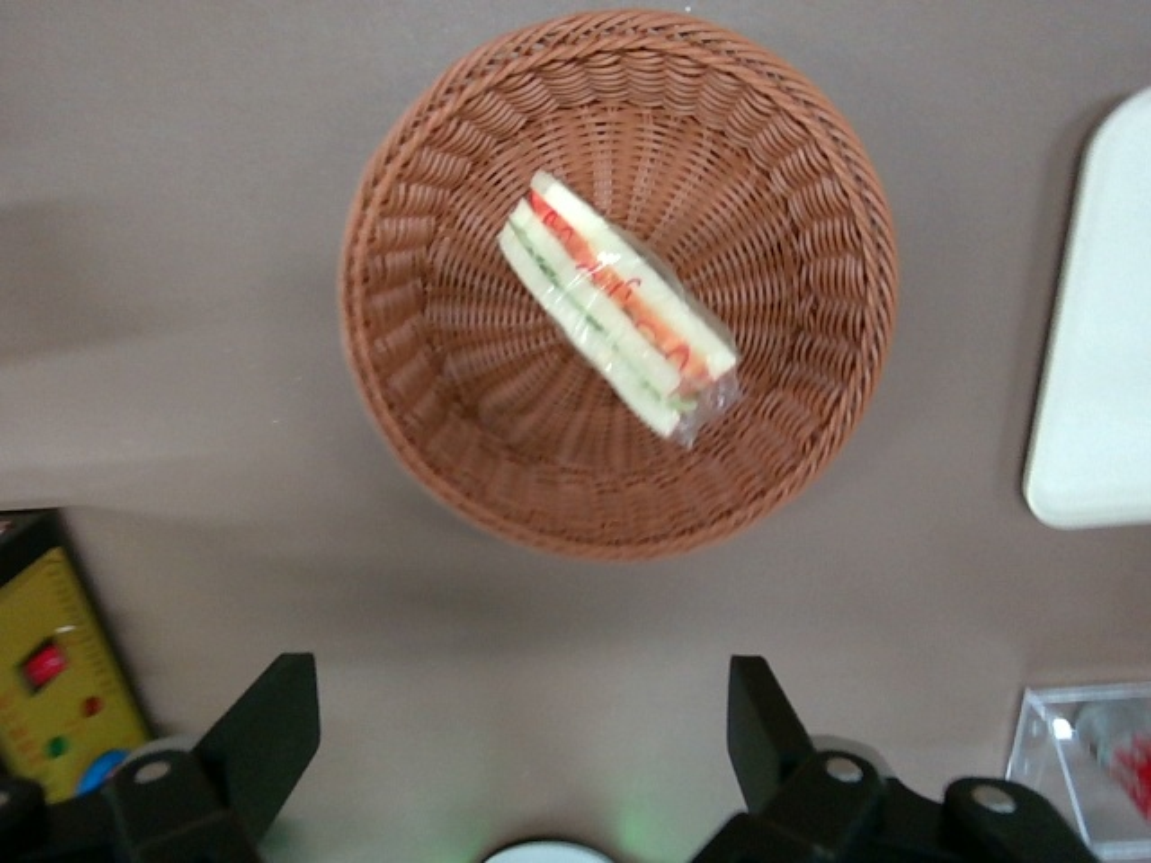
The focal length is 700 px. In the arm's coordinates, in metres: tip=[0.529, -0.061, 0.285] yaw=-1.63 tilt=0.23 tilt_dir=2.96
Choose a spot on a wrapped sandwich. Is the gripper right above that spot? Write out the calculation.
Wrapped sandwich: pixel (615, 301)
Spot straight below the gripper: (568, 353)
Offset right in the image ≈ 0.025 m
Offset up in the image ≈ 0.047 m
Image right, in the arm's axes = (cos(yaw), sin(yaw)) = (cos(-1.63), sin(-1.63)) = (-0.059, -0.998)
Image up, in the arm's axes = (-sin(yaw), cos(yaw)) = (0.998, -0.059)
Move = offset right × image right + offset up × image up = 0.025 × (-0.059, -0.998) + 0.047 × (0.998, -0.059) = (0.045, -0.028) m
Goal = tip + move = (0.529, -0.061) + (0.045, -0.028) = (0.574, -0.089) m
Distance to move = √(0.045² + (-0.028)²) = 0.053 m
Lined up (within 0.02 m)? 0.053 ≥ 0.02, so no
